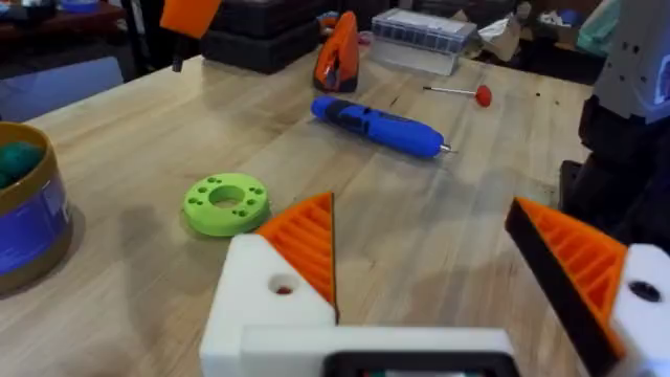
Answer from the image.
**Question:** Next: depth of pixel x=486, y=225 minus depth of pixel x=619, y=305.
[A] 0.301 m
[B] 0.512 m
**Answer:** A

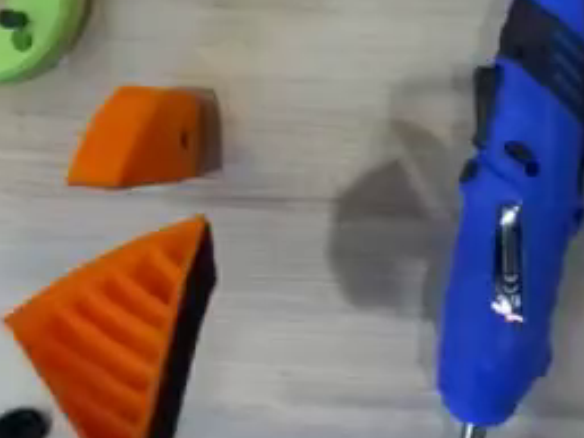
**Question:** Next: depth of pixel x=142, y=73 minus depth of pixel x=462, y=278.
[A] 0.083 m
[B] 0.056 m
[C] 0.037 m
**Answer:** B

